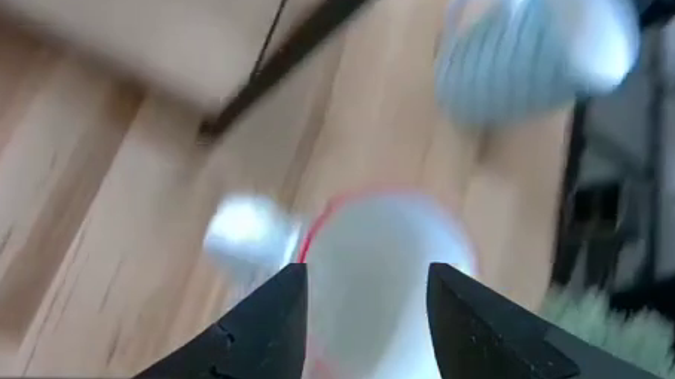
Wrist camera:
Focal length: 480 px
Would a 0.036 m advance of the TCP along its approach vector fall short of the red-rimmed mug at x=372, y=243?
yes
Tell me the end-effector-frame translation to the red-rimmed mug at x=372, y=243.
right by 0.006 m / down by 0.025 m / forward by 0.077 m
